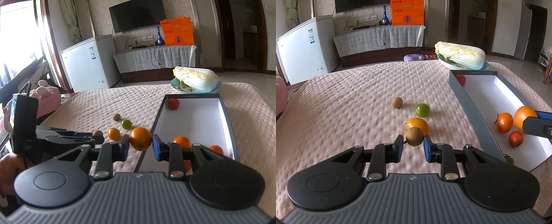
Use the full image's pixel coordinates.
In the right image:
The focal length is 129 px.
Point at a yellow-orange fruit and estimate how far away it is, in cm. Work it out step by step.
Location: (416, 123)
Edge pixels: (406, 121), (428, 129)
Size in the image = sqrt((428 - 406)**2 + (129 - 121)**2) = 23 px
Real size ~ 4.0 cm
Depth = focal length * real size / size in the image = 129 * 4.0 / 23 = 22.4 cm
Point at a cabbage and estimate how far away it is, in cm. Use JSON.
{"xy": [460, 55], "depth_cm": 40.5}
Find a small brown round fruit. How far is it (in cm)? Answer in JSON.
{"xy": [414, 136], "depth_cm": 15.3}
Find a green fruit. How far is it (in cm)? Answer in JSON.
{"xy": [422, 110], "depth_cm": 24.9}
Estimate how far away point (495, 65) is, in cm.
49.6
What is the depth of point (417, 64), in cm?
44.8
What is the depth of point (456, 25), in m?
2.714
